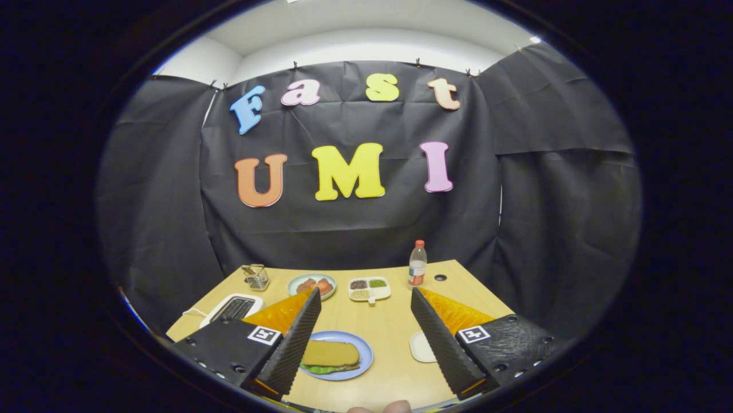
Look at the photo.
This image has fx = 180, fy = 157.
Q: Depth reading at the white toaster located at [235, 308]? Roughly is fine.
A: 11 inches.
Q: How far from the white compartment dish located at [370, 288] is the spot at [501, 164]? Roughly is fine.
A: 41 inches.
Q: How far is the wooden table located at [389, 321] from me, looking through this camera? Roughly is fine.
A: 18 inches.
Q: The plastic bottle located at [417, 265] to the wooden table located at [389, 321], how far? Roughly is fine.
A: 10 inches.
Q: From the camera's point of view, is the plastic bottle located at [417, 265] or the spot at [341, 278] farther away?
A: The spot at [341, 278].
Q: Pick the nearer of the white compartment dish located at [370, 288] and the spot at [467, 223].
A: The white compartment dish located at [370, 288].
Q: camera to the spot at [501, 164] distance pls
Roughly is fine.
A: 34 inches.
